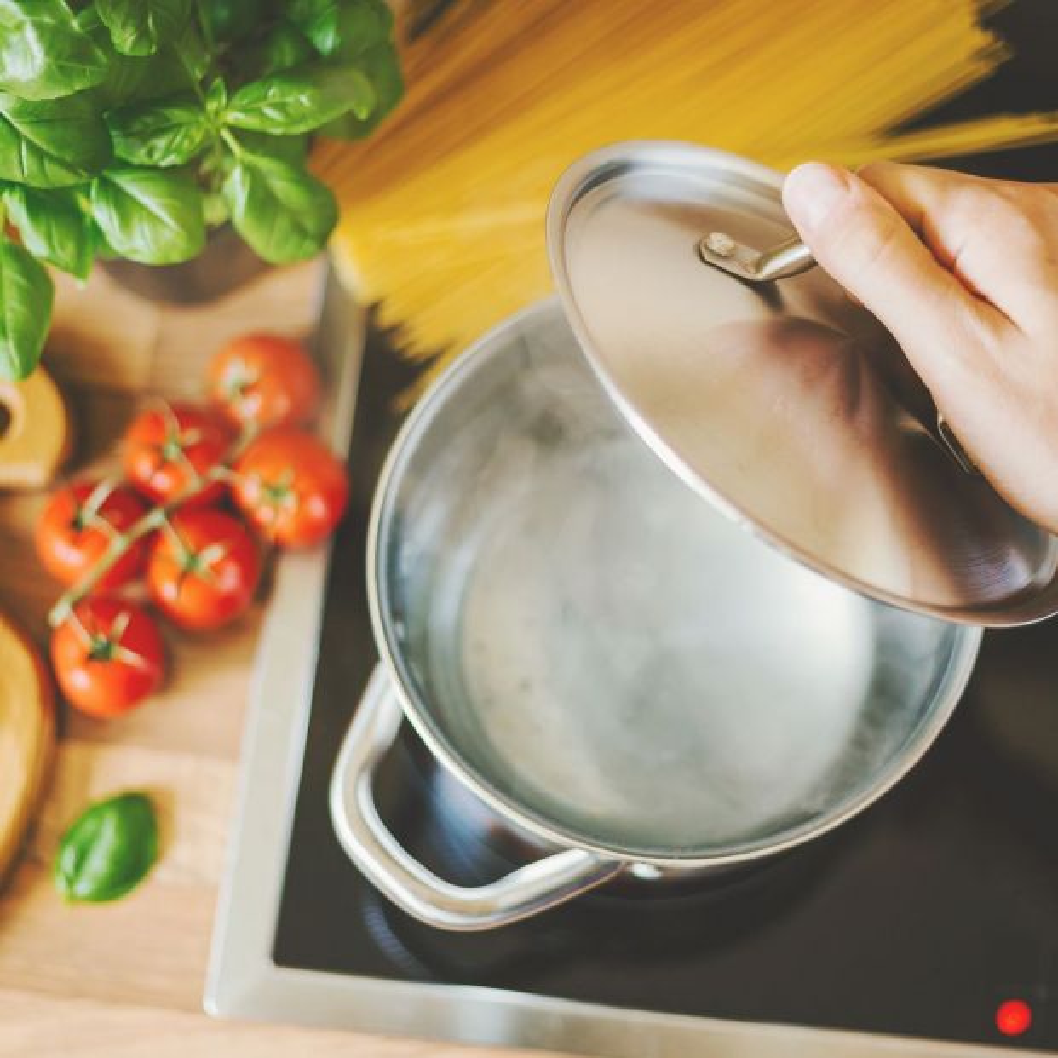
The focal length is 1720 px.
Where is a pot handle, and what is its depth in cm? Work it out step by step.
Pixel: (413, 873)
Edges: (338, 764), (535, 914)
Apparent size = √((535 - 338)² + (914 - 764)²) = 248 px
Actual size ≈ 8.6 cm
Distance from the camera = focal length · actual size / apparent size = 1720 · 8.6 / 248 = 59.6 cm
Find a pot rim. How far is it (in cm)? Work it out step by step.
Pixel: (515, 806)
Edges: (372, 525), (852, 816)
Apparent size = √((852 - 372)² + (816 - 525)²) = 561 px
Actual size ≈ 19.2 cm
Distance from the camera = focal length · actual size / apparent size = 1720 · 19.2 / 561 = 58.9 cm
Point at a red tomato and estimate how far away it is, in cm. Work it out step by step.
Pixel: (108, 656)
Edges: (104, 716), (109, 598)
Apparent size = √((109 - 104)² + (716 - 598)²) = 118 px
Actual size ≈ 4.5 cm
Distance from the camera = focal length · actual size / apparent size = 1720 · 4.5 / 118 = 65.6 cm
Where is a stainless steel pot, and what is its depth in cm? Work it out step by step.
Pixel: (612, 649)
Edges: (377, 501), (862, 808)
Apparent size = √((862 - 377)² + (808 - 501)²) = 574 px
Actual size ≈ 23.1 cm
Distance from the camera = focal length · actual size / apparent size = 1720 · 23.1 / 574 = 69.2 cm
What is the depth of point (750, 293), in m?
0.54
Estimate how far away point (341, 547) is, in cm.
70.2
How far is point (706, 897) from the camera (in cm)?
64.9
